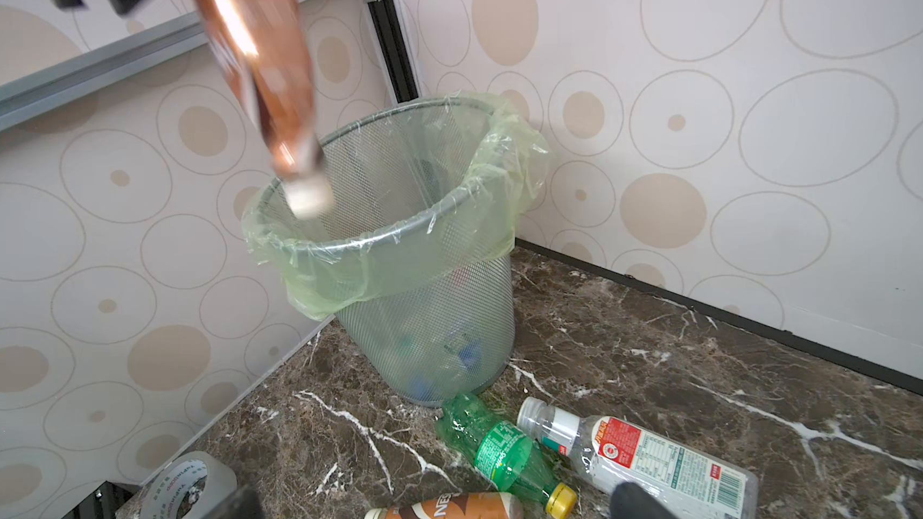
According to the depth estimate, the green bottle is 36.6 cm from the camera.
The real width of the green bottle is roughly 5.4 cm.
